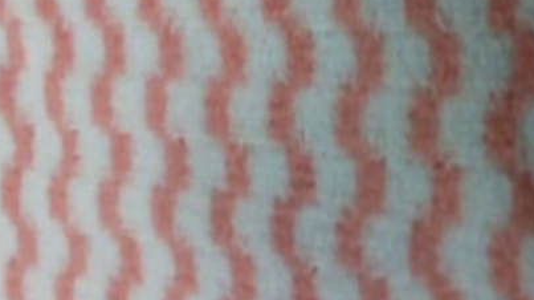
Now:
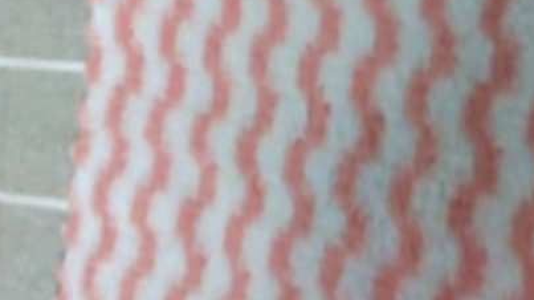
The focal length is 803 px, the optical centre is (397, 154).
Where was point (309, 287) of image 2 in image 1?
[135, 131]
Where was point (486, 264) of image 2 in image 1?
[316, 60]
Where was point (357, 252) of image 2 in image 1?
[177, 79]
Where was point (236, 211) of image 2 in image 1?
[43, 60]
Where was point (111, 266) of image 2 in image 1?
out of view
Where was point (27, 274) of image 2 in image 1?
out of view
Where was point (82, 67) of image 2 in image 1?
out of view
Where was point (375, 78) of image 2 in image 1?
out of view
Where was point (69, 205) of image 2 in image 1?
out of view
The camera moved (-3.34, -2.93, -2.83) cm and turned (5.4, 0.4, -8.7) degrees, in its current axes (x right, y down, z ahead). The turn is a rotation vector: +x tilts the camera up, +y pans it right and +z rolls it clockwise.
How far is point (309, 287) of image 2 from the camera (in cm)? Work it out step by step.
Same point in image 1: (135, 131)
Lens distortion: small
Corrected for the turn = (135, 131) rotated by (-5.4, -0.4, 8.7) degrees = (130, 167)
Parallax in x = 130 - 309 = -179 px
Pixels from centre = 130 - 397 = -267 px
Depth = (focal length * move right - pixels from centre * move ahead) / parallax = (803 * (-3.34) - (-267) * (-2.83)) / (-179) = (-2682.02 - 755.61) / (-179) = -3437.63 / (-179) = 19.2 cm
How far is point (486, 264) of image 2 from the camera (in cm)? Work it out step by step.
Same point in image 1: (316, 60)
Lens distortion: small
Corrected for the turn = (316, 60) rotated by (-5.4, -0.4, 8.7) degrees = (320, 124)
Parallax in x = 320 - 486 = -166 px
Pixels from centre = 320 - 397 = -77 px
Depth = (focal length * move right - pixels from centre * move ahead) / parallax = (803 * (-3.34) - (-77) * (-2.83)) / (-166) = (-2682.02 - 217.91) / (-166) = -2899.93 / (-166) = 17.5 cm
